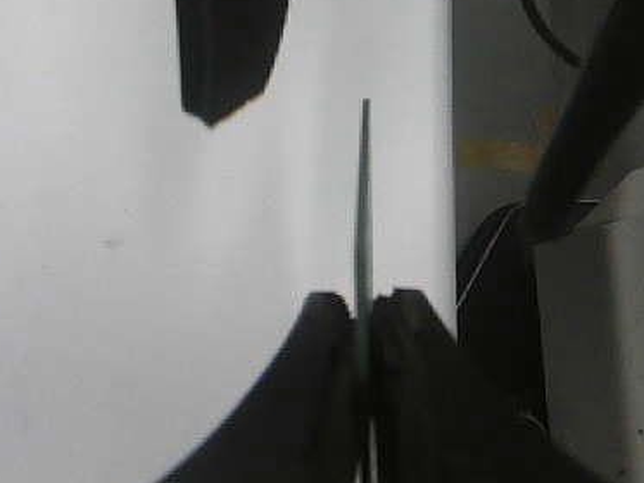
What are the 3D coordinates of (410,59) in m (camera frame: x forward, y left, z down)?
(0.298, -0.032, -0.065)

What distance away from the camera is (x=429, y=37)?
11.85 inches

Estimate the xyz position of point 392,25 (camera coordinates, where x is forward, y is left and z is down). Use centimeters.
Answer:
(30.2, -2.6, -7.9)

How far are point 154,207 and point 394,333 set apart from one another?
0.186 metres

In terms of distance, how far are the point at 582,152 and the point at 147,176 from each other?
196 millimetres

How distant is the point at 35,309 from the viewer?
0.273 m

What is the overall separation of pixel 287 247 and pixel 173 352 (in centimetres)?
4.8

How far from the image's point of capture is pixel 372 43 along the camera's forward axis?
0.300 metres

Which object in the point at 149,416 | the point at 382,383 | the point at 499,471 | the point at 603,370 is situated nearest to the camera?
the point at 499,471

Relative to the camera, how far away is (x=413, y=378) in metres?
0.096

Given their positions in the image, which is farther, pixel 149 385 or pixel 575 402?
pixel 575 402

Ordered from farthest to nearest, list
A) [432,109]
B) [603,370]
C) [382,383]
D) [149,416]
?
[603,370]
[432,109]
[149,416]
[382,383]

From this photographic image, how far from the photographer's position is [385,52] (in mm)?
299

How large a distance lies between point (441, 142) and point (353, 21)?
0.056m

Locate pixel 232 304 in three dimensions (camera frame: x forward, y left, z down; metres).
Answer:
(0.274, 0.028, 0.020)

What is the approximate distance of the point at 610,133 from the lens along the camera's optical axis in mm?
111

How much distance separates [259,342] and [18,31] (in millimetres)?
140

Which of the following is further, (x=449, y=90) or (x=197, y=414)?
(x=449, y=90)

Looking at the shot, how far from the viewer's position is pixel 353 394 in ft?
0.360

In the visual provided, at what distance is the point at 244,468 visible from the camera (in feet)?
0.254

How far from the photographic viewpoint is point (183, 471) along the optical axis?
0.078 m
